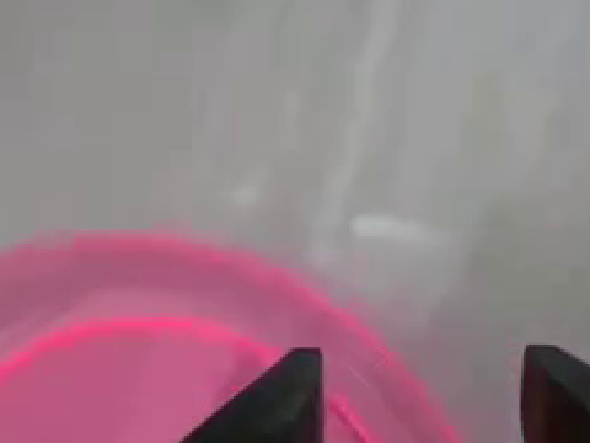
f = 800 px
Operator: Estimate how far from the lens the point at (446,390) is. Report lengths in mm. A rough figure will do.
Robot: 160 mm
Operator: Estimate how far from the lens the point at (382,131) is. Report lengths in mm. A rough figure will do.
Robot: 166 mm
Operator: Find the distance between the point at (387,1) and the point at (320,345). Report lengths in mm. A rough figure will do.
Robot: 73 mm
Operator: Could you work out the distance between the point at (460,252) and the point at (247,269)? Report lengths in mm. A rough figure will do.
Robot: 46 mm
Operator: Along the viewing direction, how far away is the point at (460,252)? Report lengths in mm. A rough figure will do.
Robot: 161 mm
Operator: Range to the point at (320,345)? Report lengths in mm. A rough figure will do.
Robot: 167 mm
